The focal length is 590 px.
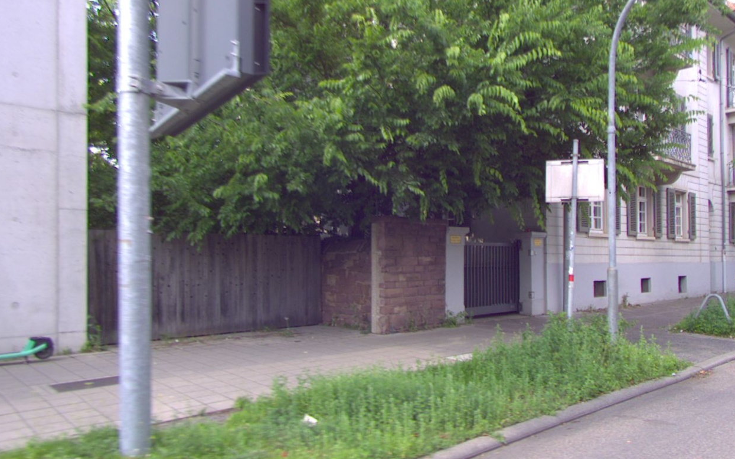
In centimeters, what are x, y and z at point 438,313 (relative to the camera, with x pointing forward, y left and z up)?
(1198, -148, -167)

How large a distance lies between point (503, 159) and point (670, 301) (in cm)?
1136

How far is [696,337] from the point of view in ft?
36.1

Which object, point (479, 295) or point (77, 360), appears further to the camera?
point (479, 295)

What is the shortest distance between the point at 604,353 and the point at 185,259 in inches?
292

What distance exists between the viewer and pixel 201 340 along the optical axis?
1037 cm

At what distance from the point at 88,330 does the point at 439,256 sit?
6.54m

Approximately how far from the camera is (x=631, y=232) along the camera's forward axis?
57.7ft

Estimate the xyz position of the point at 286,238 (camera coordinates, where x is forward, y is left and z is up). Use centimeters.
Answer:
(1241, 170, -19)

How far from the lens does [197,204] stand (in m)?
10.6

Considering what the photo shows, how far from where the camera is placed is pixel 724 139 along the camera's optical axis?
24081mm

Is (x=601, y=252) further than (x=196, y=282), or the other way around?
(x=601, y=252)

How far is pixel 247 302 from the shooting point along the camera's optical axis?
11765 millimetres

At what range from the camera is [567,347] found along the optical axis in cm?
789

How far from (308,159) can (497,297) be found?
8124 millimetres

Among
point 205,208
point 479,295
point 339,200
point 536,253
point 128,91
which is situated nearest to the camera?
point 128,91

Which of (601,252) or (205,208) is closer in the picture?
(205,208)

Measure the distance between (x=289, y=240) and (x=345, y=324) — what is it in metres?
2.07

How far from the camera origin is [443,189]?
10599 millimetres

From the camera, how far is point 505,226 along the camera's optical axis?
15.7 metres

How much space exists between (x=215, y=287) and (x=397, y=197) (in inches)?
168

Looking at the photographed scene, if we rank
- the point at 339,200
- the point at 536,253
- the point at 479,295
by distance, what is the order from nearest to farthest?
1. the point at 339,200
2. the point at 536,253
3. the point at 479,295

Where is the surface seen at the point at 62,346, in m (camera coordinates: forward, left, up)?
(8.92, 4.55, -1.68)
